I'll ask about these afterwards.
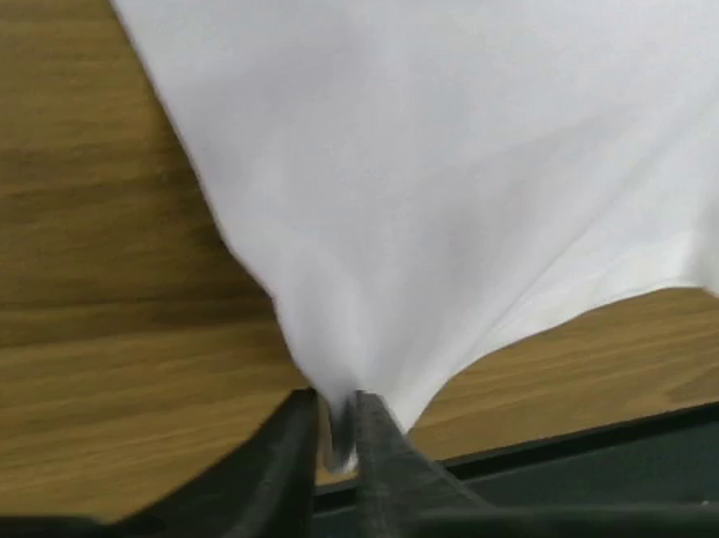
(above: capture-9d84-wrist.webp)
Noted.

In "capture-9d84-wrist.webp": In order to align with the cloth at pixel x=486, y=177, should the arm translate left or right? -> Right
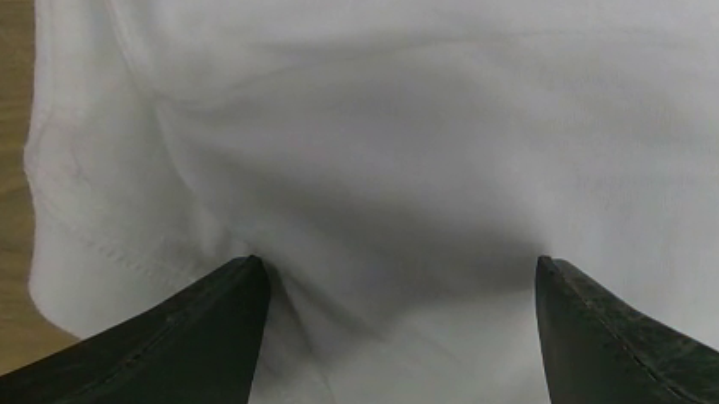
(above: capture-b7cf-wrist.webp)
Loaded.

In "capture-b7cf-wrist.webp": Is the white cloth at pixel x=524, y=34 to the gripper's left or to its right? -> Right
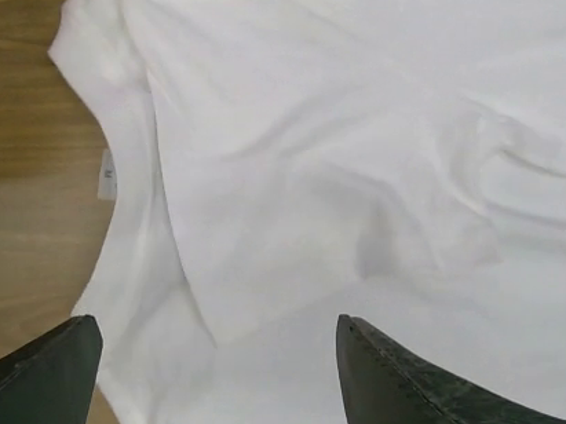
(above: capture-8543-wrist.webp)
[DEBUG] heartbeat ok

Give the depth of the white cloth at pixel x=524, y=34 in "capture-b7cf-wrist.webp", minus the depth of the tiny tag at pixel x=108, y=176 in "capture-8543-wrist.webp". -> -159mm
